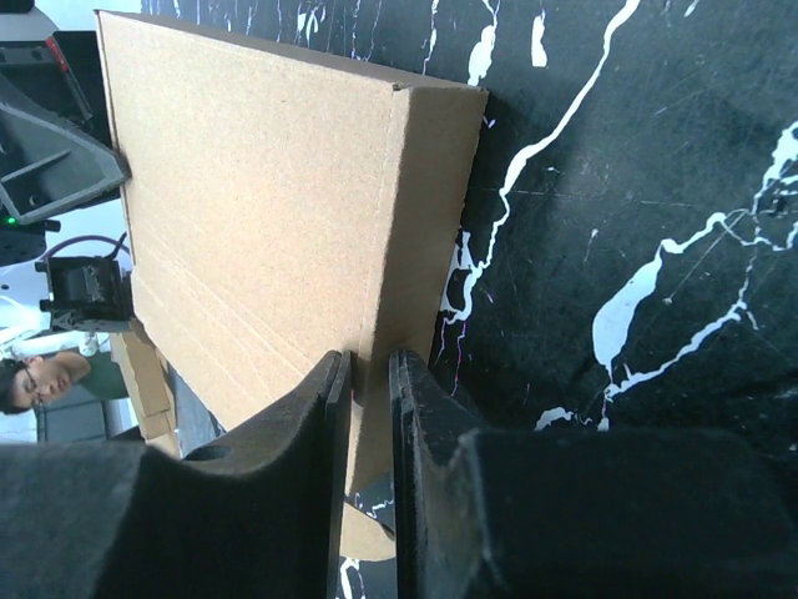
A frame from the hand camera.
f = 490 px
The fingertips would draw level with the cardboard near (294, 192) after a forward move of 3.9 centimeters.
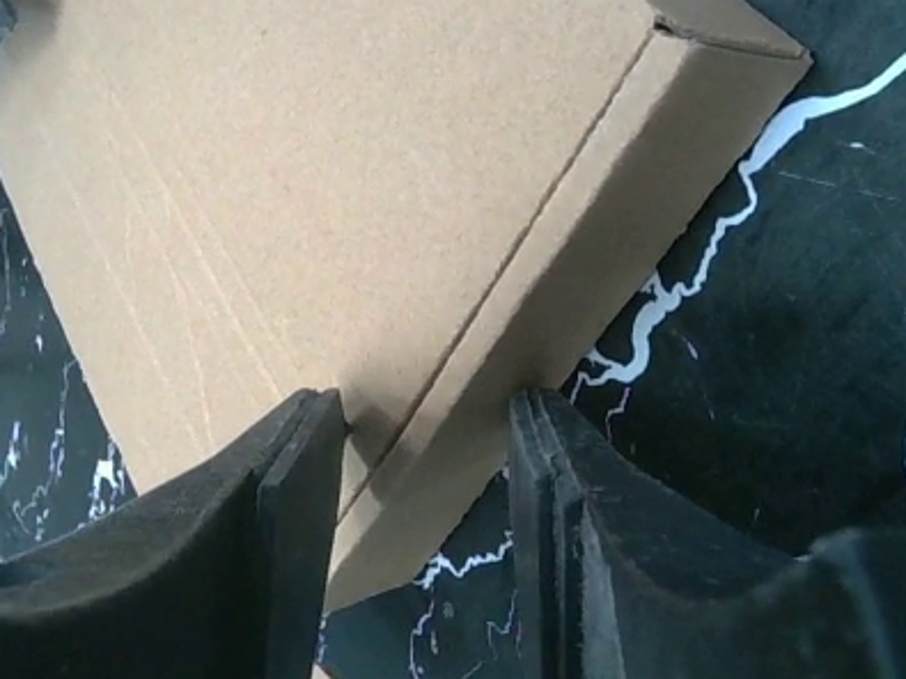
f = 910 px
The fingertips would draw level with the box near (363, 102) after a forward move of 3.3 centimeters.
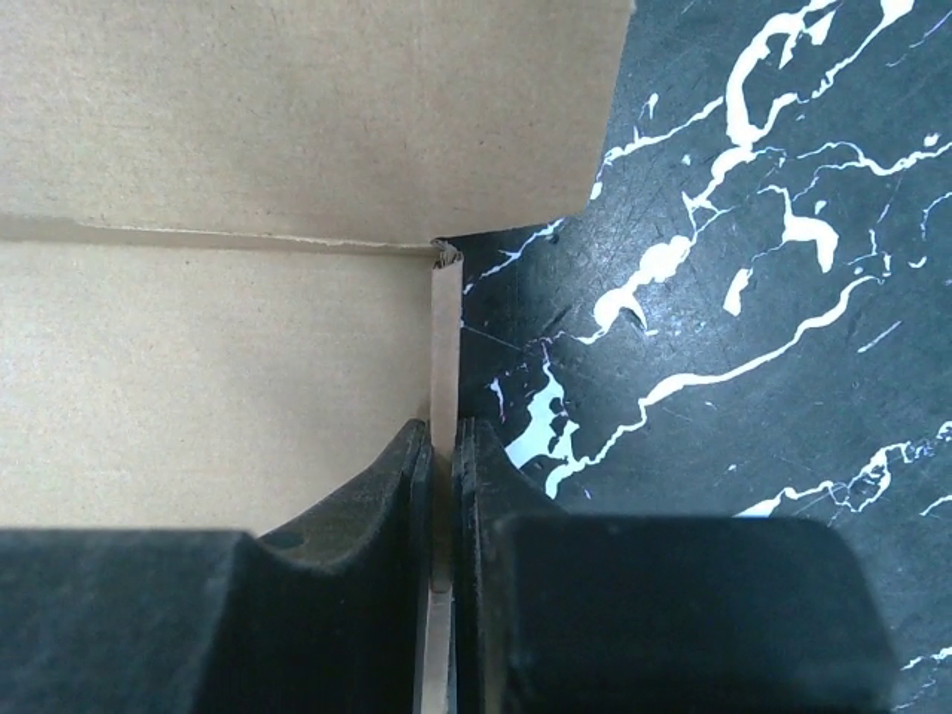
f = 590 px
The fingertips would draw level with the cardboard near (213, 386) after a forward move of 0.7 centimeters.
